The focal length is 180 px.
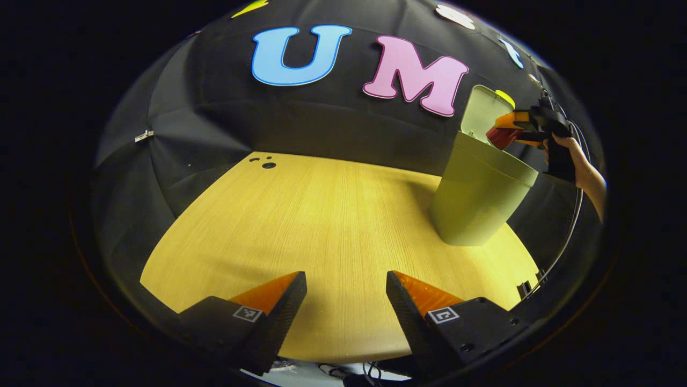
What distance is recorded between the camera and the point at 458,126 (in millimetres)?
493

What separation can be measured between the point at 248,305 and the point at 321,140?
62.4cm

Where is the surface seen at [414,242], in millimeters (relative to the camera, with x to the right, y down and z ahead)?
(163, 119, 365)

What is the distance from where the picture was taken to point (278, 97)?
472 mm

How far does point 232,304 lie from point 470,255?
481 mm

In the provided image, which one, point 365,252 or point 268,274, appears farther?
point 365,252

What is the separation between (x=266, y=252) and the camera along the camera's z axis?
286 millimetres

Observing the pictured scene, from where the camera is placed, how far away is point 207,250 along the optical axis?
0.25 m

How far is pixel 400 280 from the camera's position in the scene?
0.12 m

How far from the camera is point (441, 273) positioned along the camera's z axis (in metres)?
0.28

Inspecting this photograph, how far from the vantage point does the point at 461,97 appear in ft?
1.35

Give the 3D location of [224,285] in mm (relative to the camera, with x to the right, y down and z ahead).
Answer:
(-202, 168, 200)

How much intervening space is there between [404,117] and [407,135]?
8.4 centimetres

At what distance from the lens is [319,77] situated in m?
0.42

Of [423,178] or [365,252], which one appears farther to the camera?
[423,178]

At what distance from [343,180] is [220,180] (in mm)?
434

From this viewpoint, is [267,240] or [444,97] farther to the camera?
[444,97]
